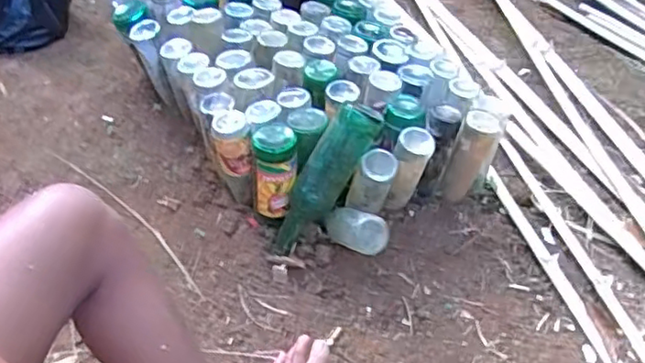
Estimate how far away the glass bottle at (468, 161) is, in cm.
111.5
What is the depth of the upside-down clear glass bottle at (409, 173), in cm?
107.4
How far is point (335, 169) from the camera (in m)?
0.988
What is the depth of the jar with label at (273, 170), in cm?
103.6
